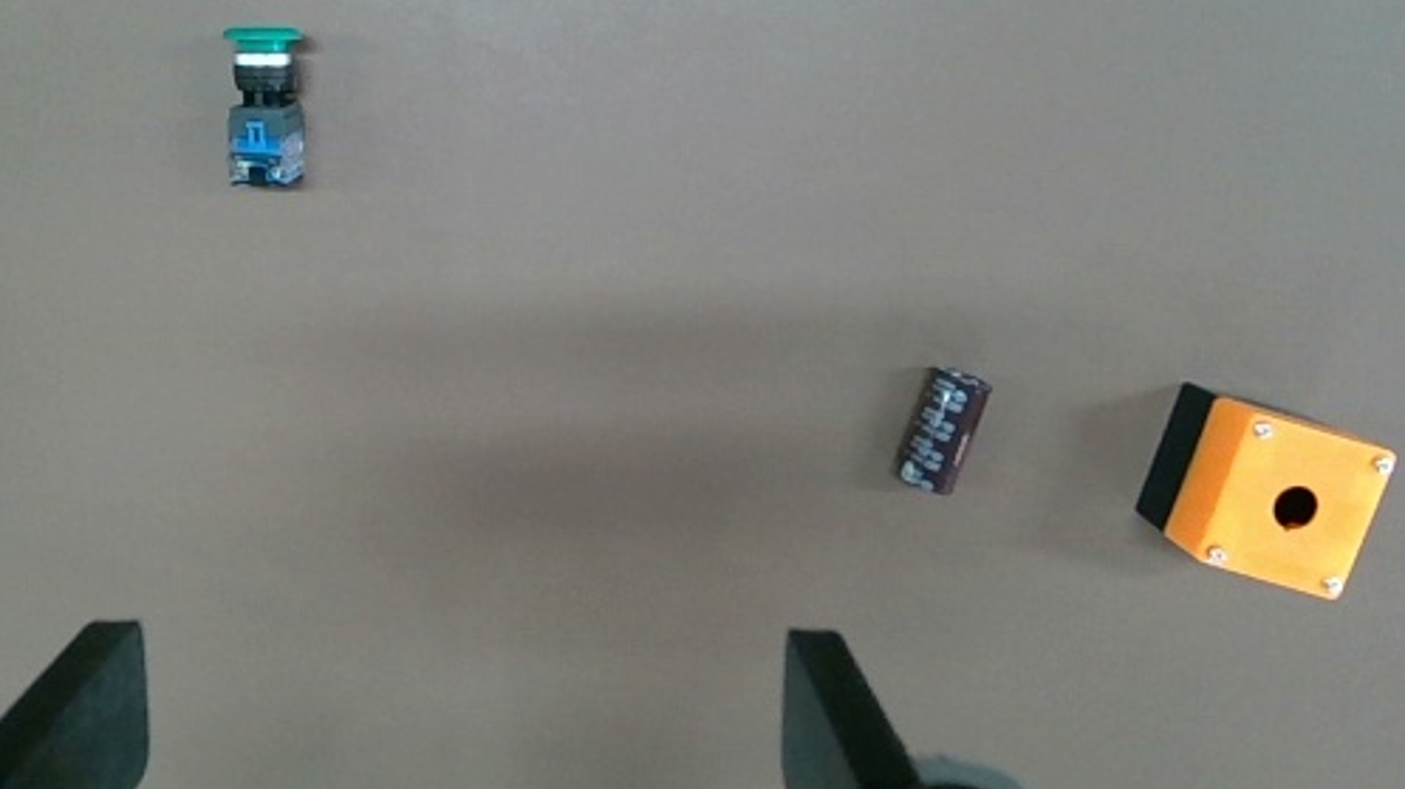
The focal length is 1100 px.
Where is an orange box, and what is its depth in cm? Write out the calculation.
Location: (1259, 493)
Edge pixels: (1234, 573), (1288, 418)
Span in pixels = sqrt((1288 - 1234)**2 + (573 - 418)**2) = 164 px
Actual span ~ 7.9 cm
Distance from the camera = focal length * actual span / span in pixels = 1100 * 7.9 / 164 = 53.0 cm
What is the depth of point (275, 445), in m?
0.602
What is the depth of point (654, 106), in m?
0.567
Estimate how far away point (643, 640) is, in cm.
60.7
